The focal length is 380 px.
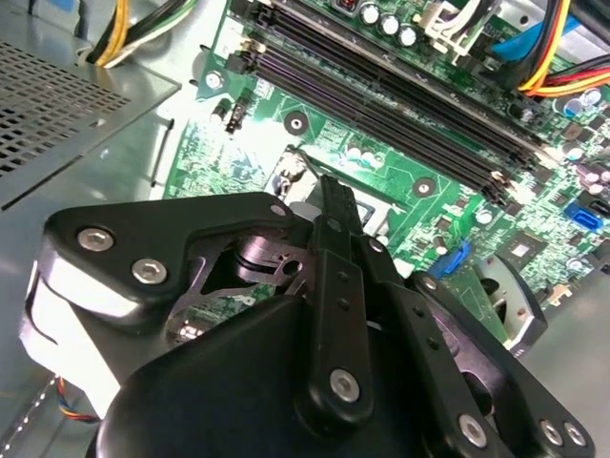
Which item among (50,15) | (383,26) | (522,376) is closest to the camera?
(522,376)

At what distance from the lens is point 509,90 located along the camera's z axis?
15.2cm

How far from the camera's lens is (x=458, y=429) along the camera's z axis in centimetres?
6.4

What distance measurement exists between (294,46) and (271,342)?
137 millimetres

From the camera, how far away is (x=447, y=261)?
0.21m

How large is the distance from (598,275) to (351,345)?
22.1 cm

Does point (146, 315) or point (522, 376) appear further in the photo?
point (522, 376)

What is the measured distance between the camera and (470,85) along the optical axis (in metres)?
0.17

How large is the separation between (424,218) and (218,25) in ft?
0.47

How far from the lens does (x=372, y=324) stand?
0.10 meters

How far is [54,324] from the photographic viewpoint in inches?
2.81

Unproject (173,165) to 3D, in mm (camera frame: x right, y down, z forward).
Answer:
(-70, -33, 202)

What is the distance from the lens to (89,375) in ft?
0.22

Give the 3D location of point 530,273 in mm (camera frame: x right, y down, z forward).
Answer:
(136, 28, 225)

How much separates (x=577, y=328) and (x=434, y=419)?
0.22 m

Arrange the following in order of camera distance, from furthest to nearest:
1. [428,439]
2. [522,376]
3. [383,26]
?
[383,26], [522,376], [428,439]

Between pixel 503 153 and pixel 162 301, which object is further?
pixel 503 153

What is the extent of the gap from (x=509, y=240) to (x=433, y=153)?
75 mm

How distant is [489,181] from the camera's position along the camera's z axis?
189 millimetres

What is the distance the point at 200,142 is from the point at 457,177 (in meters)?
0.13

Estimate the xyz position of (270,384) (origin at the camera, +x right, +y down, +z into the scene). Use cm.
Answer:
(-0.6, 2.7, 6.5)

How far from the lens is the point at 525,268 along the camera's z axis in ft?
0.73

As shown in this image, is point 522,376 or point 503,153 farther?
point 503,153
